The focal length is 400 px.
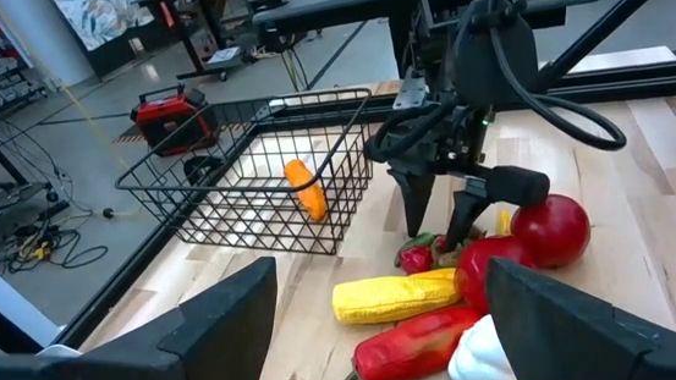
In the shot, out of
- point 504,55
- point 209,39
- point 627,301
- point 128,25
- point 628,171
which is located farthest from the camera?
point 128,25

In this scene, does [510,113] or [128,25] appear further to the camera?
[128,25]

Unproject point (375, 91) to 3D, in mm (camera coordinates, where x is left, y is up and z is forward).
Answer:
(-78, 200, 810)

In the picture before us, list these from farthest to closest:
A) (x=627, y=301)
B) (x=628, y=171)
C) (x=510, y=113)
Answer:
(x=510, y=113), (x=628, y=171), (x=627, y=301)

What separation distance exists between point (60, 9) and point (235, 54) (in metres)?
2.68

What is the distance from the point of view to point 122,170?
3.00 meters

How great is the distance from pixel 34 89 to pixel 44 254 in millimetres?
3681

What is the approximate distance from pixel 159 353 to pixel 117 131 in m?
4.22

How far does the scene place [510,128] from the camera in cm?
58.4

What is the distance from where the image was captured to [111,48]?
5265 mm

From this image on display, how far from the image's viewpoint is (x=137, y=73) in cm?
499.8

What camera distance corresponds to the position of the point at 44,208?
9.104ft

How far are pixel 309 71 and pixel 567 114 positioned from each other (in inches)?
122.69

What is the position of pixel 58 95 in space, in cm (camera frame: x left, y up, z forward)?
(356.4, 119.7, 512.4)

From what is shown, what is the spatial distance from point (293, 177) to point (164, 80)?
440.2 cm

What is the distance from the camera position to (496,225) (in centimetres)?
43.0

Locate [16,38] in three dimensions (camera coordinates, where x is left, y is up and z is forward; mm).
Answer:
(3746, 1764, 4725)

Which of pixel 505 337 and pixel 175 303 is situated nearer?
pixel 505 337

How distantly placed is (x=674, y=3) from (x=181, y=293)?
11.537 ft

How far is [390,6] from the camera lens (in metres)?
0.93

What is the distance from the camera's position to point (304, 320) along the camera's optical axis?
1.306 ft

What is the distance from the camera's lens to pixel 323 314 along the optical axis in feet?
1.31

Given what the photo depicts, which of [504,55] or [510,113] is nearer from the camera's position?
[504,55]
